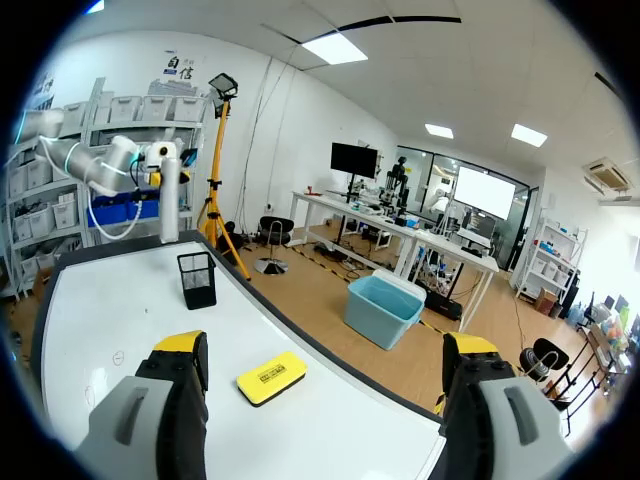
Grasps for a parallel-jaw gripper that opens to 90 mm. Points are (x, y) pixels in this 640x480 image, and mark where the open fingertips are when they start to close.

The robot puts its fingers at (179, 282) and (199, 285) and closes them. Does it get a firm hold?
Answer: No

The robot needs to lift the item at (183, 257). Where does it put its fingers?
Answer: [[178, 279], [215, 270]]

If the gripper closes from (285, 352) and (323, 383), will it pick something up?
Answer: No

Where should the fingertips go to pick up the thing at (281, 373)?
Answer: [[255, 365], [285, 404]]

